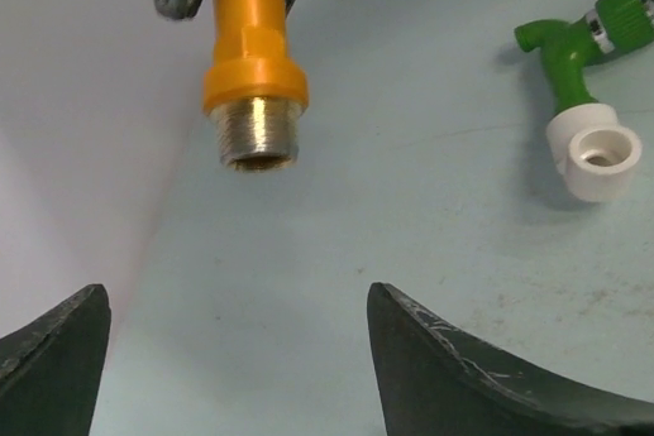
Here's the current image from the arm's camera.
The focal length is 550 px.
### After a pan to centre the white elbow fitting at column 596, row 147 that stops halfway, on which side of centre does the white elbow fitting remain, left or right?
right

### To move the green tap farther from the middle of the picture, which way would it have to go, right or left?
right

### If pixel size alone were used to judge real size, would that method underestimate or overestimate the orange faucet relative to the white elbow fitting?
overestimate

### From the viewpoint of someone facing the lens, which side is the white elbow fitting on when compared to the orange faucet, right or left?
left

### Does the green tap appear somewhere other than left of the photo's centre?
yes

